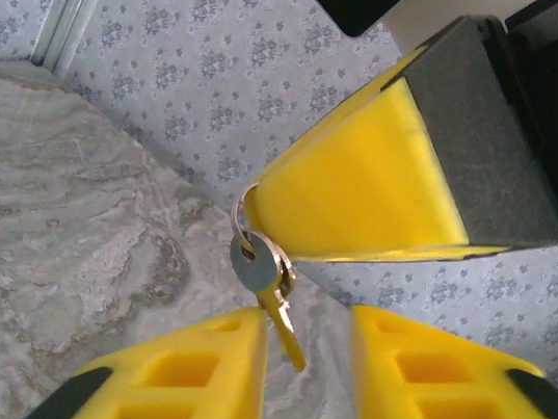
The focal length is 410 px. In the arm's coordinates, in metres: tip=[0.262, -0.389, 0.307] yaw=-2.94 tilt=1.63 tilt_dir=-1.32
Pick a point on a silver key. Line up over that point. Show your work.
Silver key: at (247, 262)
Where the gripper would land: (303, 326)
Gap right in the image ≈ -0.019 m
Gap up in the image ≈ 0.003 m
Image right, in the arm's axes = (cos(yaw), sin(yaw)) = (cos(-2.94), sin(-2.94)) = (-0.980, -0.200)
Image up, in the arm's axes = (-sin(yaw), cos(yaw)) = (0.200, -0.980)
Move = gap right × image right + gap up × image up = -0.019 × (-0.980, -0.200) + 0.003 × (0.200, -0.980) = (0.019, 0.001) m
Goal = tip + move = (0.262, -0.389) + (0.019, 0.001) = (0.281, -0.388) m
Length of the move = √(0.019² + 0.001²) = 0.019 m
Lined up before moving (within 0.02 m)? 0.019 < 0.02, so yes
